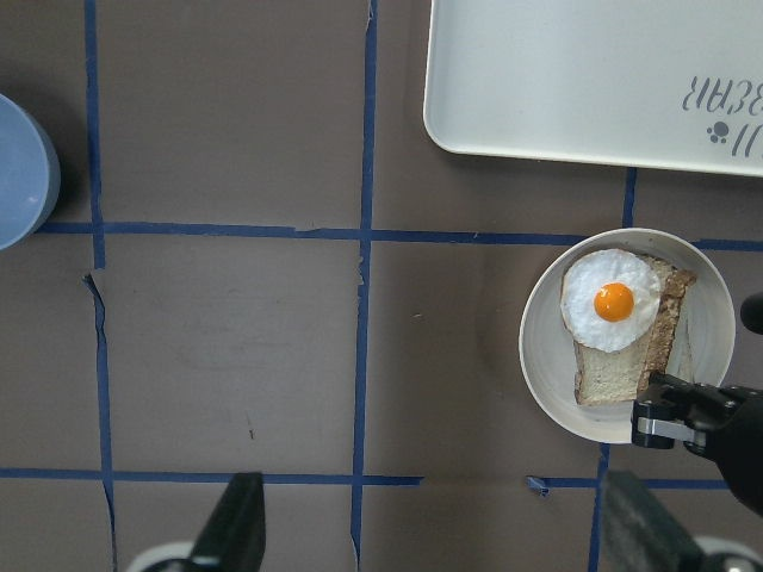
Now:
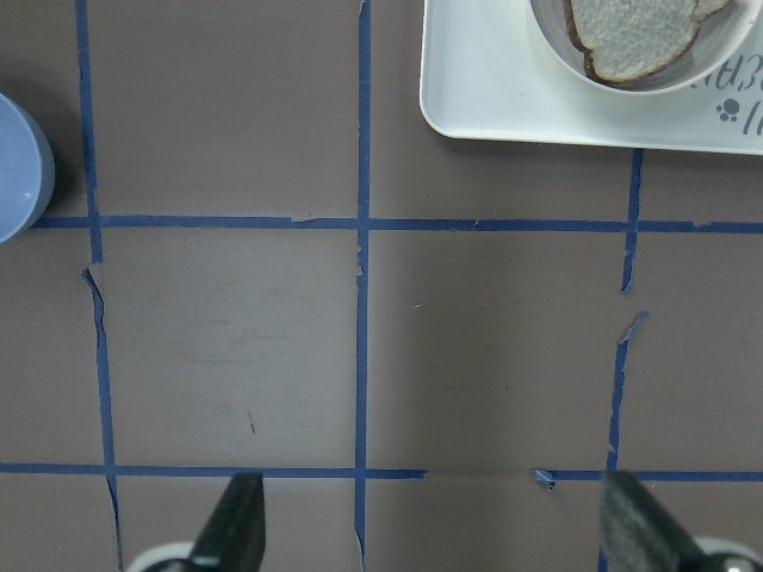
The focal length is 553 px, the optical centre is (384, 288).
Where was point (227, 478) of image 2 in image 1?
[225, 483]
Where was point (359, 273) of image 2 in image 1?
[360, 283]
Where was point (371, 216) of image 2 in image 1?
[373, 227]
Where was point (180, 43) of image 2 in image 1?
[189, 54]
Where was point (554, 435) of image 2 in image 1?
[548, 444]
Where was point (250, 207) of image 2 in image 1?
[255, 217]
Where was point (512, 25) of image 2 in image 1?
[513, 46]
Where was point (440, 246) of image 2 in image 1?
[440, 257]
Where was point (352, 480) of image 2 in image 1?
[349, 487]
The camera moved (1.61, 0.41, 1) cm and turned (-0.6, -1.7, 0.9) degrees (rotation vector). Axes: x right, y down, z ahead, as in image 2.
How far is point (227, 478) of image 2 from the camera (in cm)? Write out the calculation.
In image 1: (225, 483)
Lens distortion: small
Without the rotation = (225, 483) rotated by (0.6, 1.7, -0.9) degrees = (246, 477)
Shift in x = 246 - 227 = 19 px
Pixels from centre = 246 - 384 = -138 px
Depth = (focal length * move right - pixels from centre * move ahead) / shift = (553 * 1.61 - (-138) * 1) / 19 = (890.33 - (-138)) / 19 = 1028.33 / 19 = 54.1 cm
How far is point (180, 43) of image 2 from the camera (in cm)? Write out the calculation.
In image 1: (189, 54)
Lens distortion: small
Without the rotation = (189, 54) rotated by (0.6, 1.7, -0.9) degrees = (203, 52)
Shift in x = 203 - 180 = 23 px
Pixels from centre = 203 - 384 = -181 px
Depth = (focal length * move right - pixels from centre * move ahead) / shift = (553 * 1.61 - (-181) * 1) / 23 = (890.33 - (-181)) / 23 = 1071.33 / 23 = 46.6 cm
